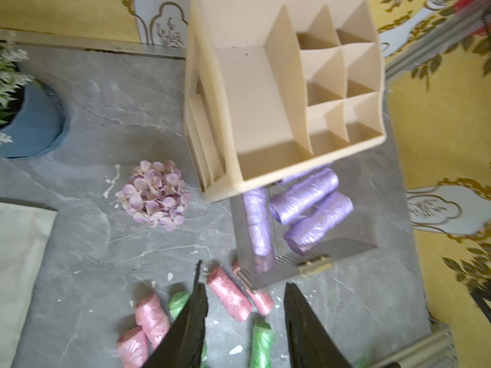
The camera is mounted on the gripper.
[request] up or down in the picture so the gripper points at the cream organizer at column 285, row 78
[reply] Up
[request] up or down in the picture so the gripper points at the pink roll at column 232, row 298
[reply] Down
[request] The cream organizer — left of the gripper or not? (yes/no)
[reply] No
[request] Relative to my fingertips, how far to the side is the purple roll at column 308, row 230? Round it.
[reply] 0.08 meters right
